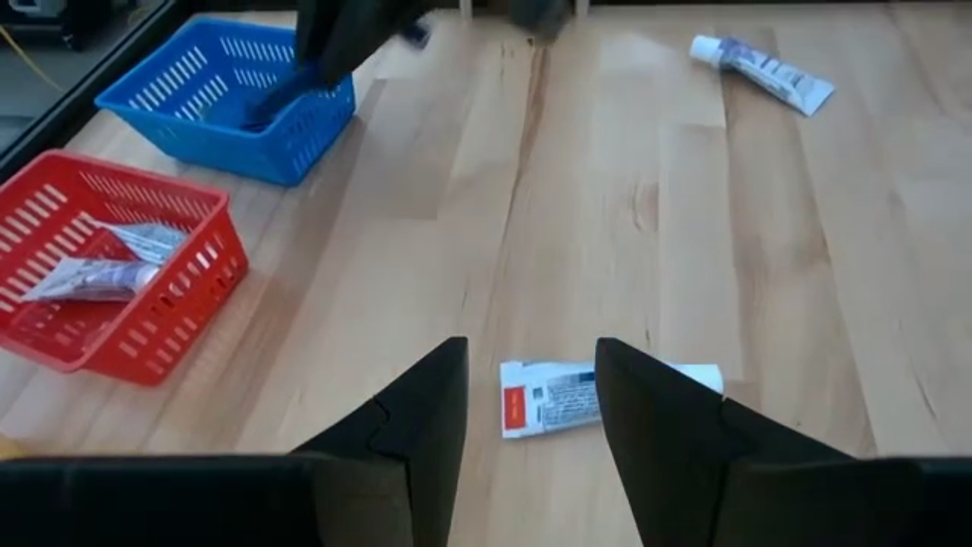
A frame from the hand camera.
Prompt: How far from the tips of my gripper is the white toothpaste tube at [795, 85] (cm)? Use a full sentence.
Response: The straight-line distance between the gripper tips and the white toothpaste tube at [795, 85] is 34.8cm.

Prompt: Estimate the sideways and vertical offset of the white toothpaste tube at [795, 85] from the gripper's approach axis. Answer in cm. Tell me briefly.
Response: You'd move 20.4cm to the right and 6.6cm up.

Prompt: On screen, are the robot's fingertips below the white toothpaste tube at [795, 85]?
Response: Yes.

